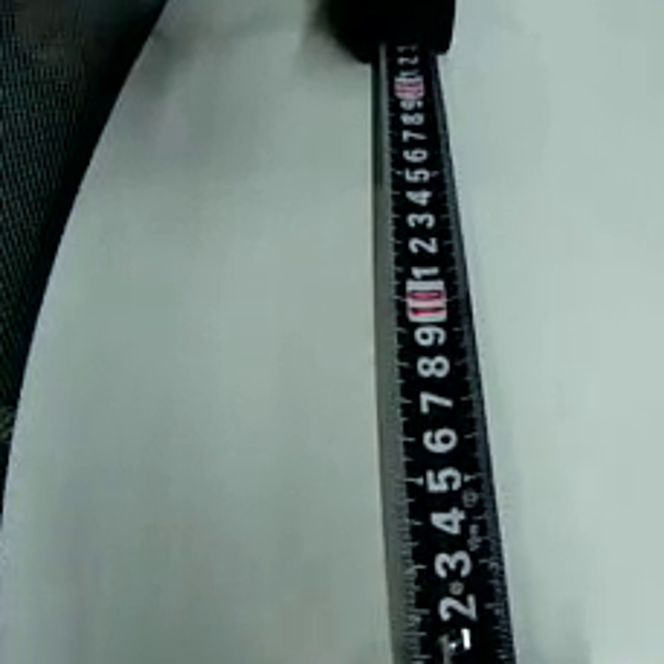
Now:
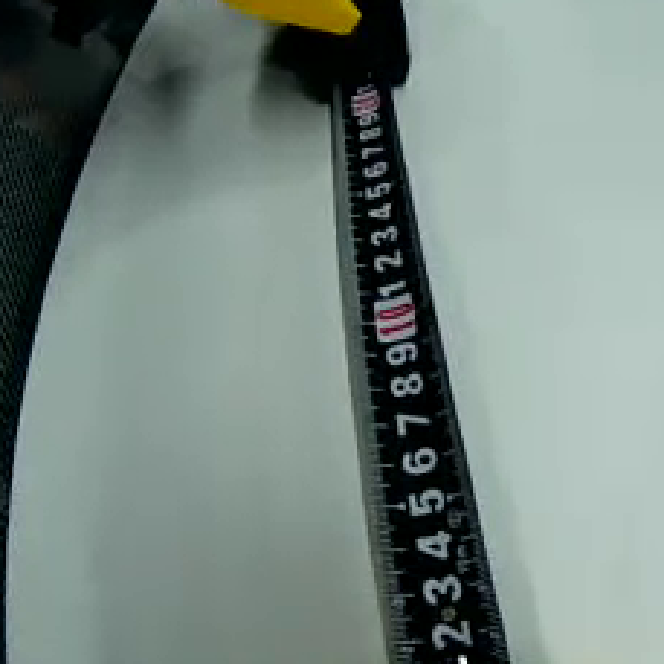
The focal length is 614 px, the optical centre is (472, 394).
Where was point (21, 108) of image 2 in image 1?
[51, 37]
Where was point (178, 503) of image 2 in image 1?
[189, 451]
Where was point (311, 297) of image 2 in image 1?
[341, 262]
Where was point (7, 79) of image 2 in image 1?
[36, 3]
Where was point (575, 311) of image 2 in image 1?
[598, 307]
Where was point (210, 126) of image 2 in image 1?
[249, 79]
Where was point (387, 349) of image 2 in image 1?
[416, 328]
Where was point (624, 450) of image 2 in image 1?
[633, 445]
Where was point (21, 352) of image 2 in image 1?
[32, 284]
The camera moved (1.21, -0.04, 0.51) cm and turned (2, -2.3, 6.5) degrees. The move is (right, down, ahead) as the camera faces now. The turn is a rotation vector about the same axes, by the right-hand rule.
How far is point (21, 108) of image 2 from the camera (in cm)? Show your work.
In image 1: (51, 37)
Lens distortion: too large to triangulate
Depth by eye: about 22.4 cm
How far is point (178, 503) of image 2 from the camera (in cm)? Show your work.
In image 1: (189, 451)
Lens distortion: too large to triangulate
Depth by eye: about 15.6 cm
